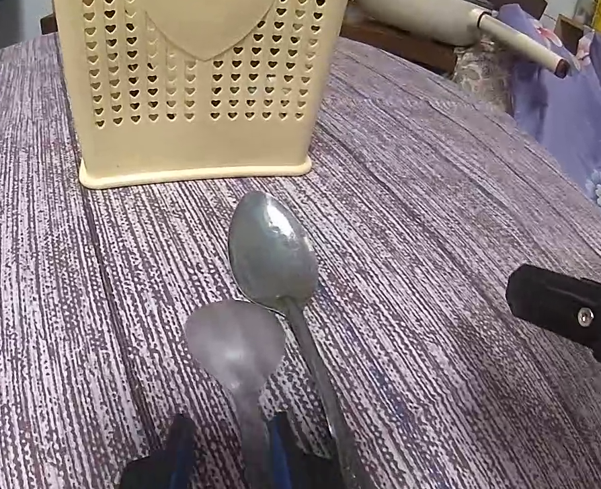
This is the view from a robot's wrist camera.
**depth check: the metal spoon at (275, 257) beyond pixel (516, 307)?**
yes

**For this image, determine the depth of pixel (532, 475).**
5.0 inches

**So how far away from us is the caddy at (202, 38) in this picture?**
6.6 inches

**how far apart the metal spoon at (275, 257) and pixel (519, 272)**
3.6 inches

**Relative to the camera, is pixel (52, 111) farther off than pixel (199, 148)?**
yes

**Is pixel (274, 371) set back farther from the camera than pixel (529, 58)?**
no

